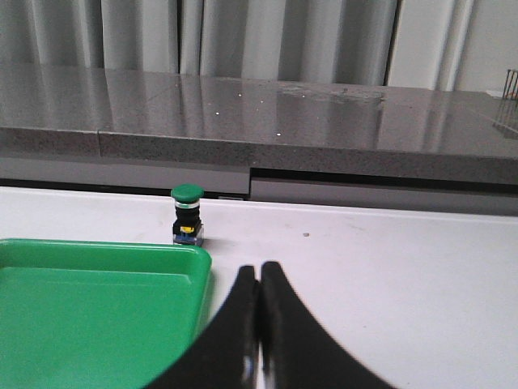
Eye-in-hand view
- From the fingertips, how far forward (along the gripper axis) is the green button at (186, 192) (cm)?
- 34.0 cm
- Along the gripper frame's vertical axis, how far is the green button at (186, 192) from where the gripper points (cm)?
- Down: 10.2 cm
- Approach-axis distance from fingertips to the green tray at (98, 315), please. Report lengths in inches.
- 8.8 in
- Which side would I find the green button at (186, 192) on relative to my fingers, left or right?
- Left
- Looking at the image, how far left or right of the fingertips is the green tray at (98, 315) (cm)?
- Left: 15.7 cm
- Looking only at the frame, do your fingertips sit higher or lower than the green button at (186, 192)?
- Lower
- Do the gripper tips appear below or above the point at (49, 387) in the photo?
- Above
